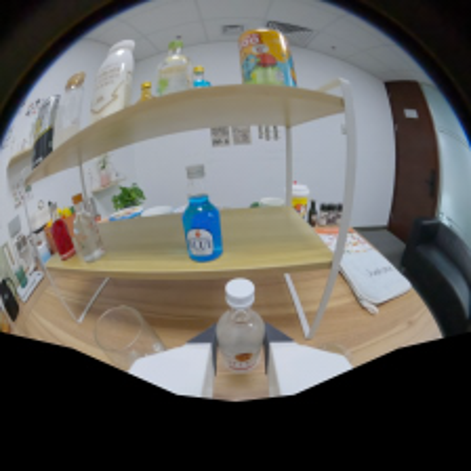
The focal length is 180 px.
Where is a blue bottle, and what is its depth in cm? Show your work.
Position in the image: (202, 221)
Opposite edges: (196, 167), (205, 261)
Size in the image = sqrt((205 - 196)^2 + (261 - 167)^2) = 94 px
True size ≈ 9.6 cm
Depth = focal length * true size / size in the image = 180 * 9.6 / 94 = 18.4 cm
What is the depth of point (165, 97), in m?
0.107
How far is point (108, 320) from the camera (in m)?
0.149
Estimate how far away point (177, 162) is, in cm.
182.7
